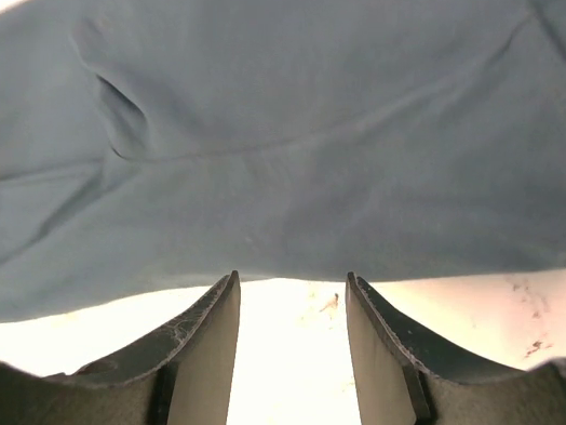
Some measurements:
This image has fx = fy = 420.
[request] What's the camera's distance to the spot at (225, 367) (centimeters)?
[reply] 11.5 cm
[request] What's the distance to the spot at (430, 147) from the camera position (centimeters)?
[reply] 19.8 cm
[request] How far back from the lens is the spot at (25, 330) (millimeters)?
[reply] 307 mm
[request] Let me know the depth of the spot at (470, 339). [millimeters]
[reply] 188 mm
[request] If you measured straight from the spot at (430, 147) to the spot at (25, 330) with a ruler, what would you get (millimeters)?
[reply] 302 mm
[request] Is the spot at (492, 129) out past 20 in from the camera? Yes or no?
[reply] No
